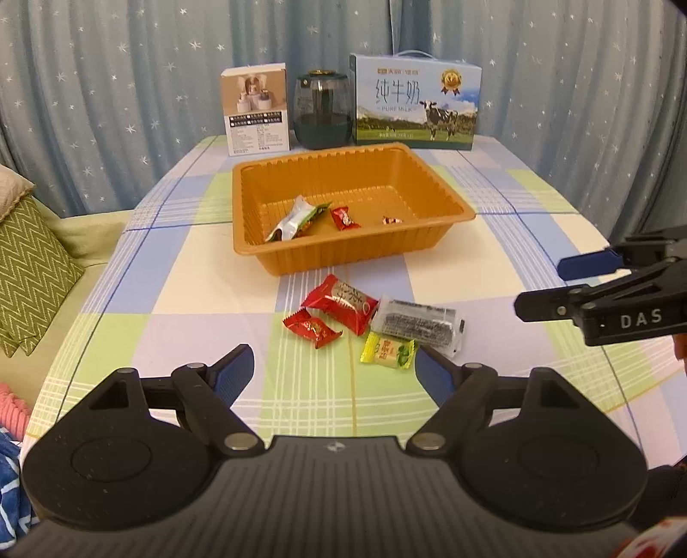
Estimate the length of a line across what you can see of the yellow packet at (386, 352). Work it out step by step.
Physical size ≈ 2.6 cm
Edges: (384, 366), (390, 338)
Size in the image = √((390 - 384)² + (366 - 338)²) = 29 px
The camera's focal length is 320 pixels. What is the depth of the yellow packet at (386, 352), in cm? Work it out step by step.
Distance from the camera = focal length · physical size / size in the image = 320 · 2.6 / 29 = 28.7 cm
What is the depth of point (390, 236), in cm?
34.9
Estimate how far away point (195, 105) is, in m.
0.75
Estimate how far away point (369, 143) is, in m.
0.65
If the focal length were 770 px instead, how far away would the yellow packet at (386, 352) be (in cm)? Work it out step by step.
Distance from the camera = focal length · physical size / size in the image = 770 · 2.6 / 29 = 69.0 cm
